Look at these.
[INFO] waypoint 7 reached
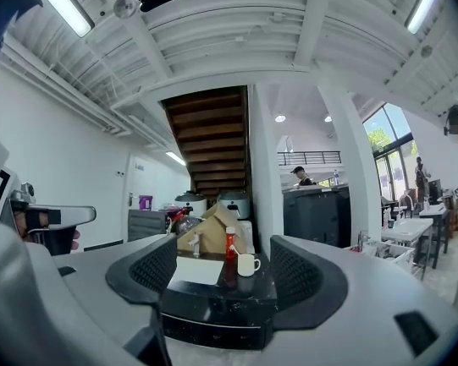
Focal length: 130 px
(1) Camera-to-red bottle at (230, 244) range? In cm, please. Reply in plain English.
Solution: Looks like 80 centimetres.
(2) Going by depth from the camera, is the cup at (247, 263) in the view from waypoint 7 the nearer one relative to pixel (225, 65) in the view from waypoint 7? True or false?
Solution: true
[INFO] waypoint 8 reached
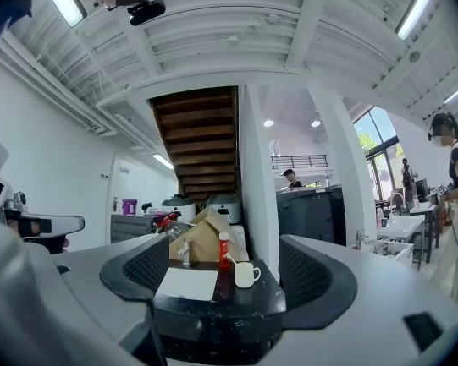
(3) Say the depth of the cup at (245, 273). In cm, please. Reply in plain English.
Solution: It's roughly 51 centimetres from the lens.
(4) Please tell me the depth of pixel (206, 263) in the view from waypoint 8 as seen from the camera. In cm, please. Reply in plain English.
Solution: It's about 78 centimetres away.
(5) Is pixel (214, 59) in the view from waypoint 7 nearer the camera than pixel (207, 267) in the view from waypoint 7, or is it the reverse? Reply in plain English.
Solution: Pixel (207, 267) in the view from waypoint 7, I think.
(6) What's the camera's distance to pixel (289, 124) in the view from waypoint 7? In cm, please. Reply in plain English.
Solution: That's 549 centimetres.
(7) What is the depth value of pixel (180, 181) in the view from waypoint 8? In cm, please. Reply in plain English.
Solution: It's 270 centimetres away.
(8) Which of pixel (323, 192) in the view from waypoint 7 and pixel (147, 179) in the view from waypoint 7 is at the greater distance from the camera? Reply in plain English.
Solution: Pixel (147, 179) in the view from waypoint 7 is the farther one.
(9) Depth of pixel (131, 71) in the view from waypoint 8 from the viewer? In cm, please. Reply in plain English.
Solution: Close to 101 centimetres.
